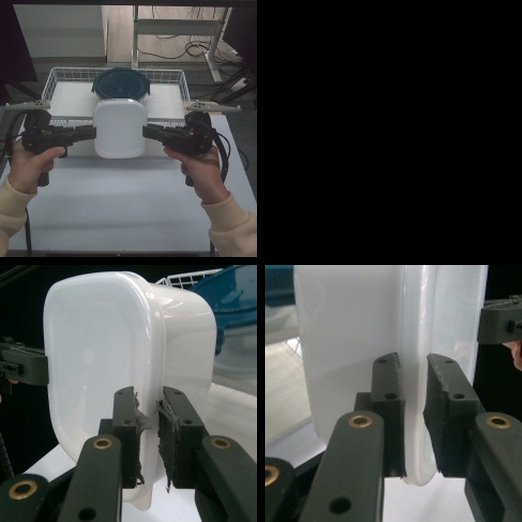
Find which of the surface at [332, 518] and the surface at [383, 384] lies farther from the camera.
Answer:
The surface at [383, 384]
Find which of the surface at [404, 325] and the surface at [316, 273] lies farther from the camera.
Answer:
The surface at [316, 273]
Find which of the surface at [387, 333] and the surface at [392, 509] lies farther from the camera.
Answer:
The surface at [392, 509]
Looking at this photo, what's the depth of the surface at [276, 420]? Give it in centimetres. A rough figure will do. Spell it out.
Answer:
Thirty-nine centimetres
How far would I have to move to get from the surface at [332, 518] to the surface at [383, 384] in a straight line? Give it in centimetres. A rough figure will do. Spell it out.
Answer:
Five centimetres
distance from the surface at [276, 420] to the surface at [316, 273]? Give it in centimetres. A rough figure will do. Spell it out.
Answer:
Thirty centimetres
